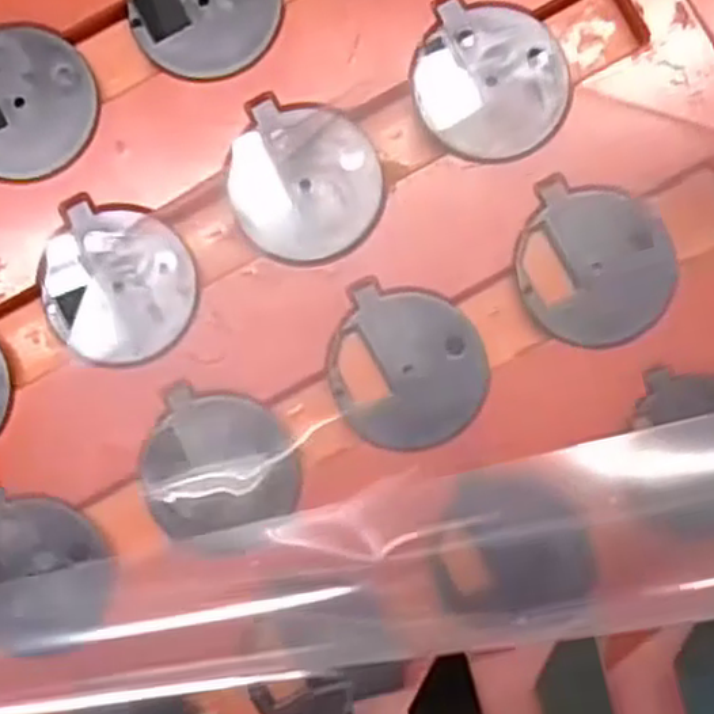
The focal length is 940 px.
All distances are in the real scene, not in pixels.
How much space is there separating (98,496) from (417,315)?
69mm

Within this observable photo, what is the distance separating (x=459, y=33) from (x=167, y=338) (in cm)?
8.1

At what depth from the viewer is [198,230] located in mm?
179

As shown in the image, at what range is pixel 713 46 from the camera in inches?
7.15

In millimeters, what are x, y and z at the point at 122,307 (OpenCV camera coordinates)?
(-44, -9, 177)

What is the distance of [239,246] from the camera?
179 millimetres

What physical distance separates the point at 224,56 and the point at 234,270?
0.04m

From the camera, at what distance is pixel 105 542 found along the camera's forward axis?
177mm

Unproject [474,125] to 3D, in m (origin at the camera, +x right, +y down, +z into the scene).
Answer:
(0.022, -0.044, 0.180)

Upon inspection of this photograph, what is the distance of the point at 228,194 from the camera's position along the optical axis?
179mm

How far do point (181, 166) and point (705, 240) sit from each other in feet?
0.33

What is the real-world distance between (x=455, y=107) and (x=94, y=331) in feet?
0.27

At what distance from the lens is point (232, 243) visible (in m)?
0.18

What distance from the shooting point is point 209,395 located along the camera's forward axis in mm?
178

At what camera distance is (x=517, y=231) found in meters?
0.18

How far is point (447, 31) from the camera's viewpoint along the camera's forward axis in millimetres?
181

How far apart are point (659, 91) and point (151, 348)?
108 mm

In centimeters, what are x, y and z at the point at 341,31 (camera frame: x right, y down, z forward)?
(-0.3, -6.2, 18.1)
